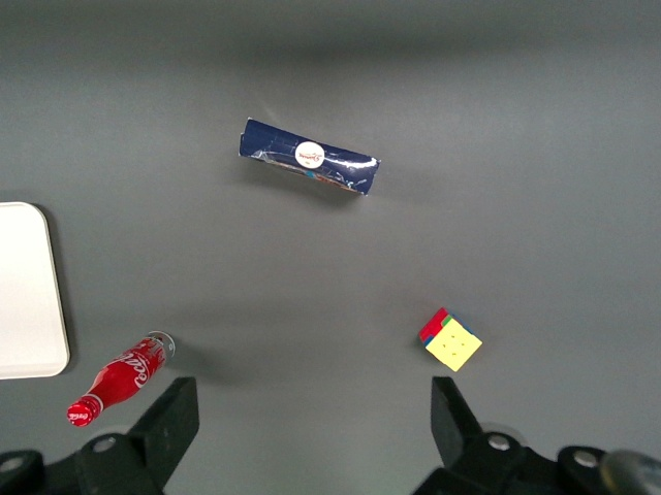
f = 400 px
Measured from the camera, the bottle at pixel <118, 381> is 48.0 centimeters away.
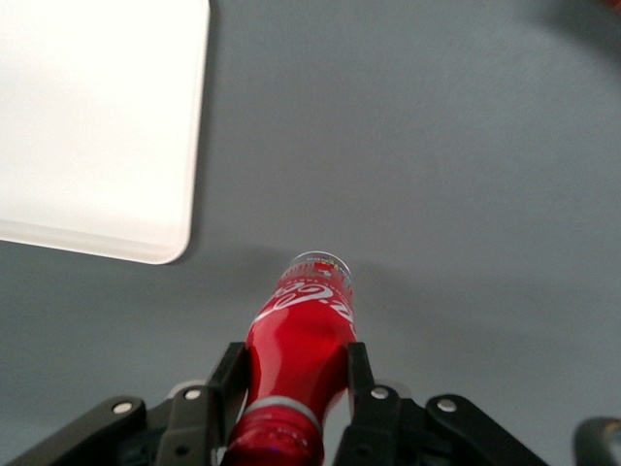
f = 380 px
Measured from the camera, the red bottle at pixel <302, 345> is 14.9 centimeters away.
